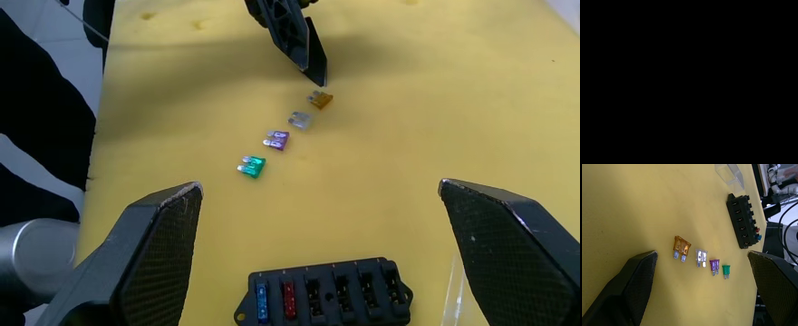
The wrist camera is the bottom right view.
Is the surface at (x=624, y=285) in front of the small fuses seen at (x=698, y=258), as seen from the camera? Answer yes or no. Yes.
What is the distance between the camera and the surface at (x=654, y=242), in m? 0.099
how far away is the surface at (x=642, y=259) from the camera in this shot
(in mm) 72
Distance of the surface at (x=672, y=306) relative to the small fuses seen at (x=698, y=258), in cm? 5.3
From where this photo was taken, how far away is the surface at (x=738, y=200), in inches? 9.0
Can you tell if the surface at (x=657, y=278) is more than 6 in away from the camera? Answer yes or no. No.
